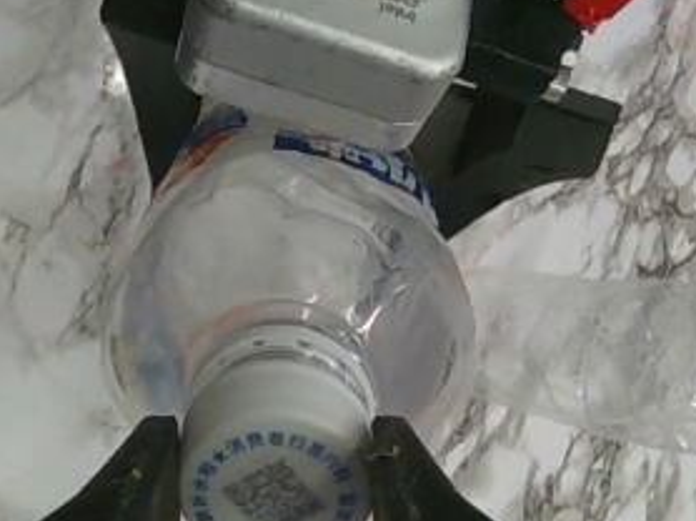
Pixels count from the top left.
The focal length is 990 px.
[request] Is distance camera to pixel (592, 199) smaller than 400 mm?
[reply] Nope.
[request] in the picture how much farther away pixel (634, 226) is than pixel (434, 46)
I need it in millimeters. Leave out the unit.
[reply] 397
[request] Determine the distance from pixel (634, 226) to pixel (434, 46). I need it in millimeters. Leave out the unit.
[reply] 422
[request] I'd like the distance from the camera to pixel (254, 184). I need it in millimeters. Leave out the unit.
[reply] 166
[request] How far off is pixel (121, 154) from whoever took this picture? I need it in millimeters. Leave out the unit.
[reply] 401
